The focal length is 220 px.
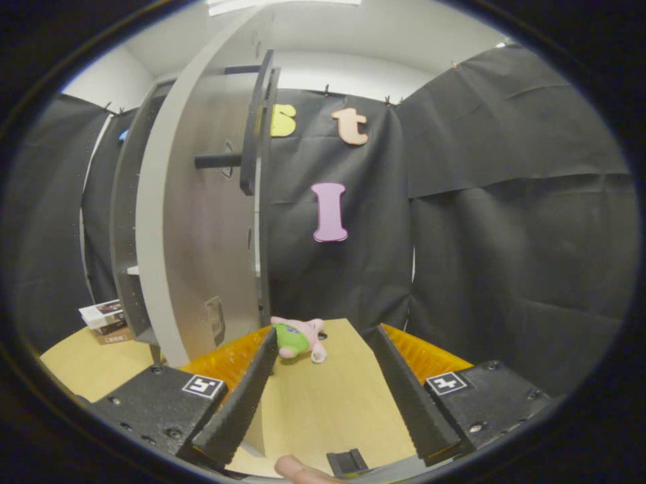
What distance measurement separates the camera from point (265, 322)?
0.447m

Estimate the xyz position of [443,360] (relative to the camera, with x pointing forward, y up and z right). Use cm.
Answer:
(8.4, -7.2, 6.5)

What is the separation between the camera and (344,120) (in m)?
0.966

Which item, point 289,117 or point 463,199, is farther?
point 289,117

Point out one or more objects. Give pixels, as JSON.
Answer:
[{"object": "shoe cabinet", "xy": [124, 221]}, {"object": "black bar handle", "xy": [252, 128]}, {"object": "light wooden table", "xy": [317, 411]}]

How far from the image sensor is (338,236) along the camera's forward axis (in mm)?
1018

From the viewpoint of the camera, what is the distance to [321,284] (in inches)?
41.04

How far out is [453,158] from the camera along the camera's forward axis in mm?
637

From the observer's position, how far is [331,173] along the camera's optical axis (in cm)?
99.6

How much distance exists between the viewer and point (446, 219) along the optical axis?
74.8cm

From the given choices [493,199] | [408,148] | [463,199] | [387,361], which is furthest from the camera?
[408,148]

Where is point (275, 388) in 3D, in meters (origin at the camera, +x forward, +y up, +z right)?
(0.426, -0.436, -0.120)

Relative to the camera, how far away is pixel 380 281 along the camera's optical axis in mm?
1037

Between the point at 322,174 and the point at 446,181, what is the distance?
56.7cm

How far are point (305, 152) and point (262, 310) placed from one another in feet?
2.829

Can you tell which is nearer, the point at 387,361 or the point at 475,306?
the point at 387,361

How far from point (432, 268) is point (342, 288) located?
444mm

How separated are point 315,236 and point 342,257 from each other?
0.172 meters
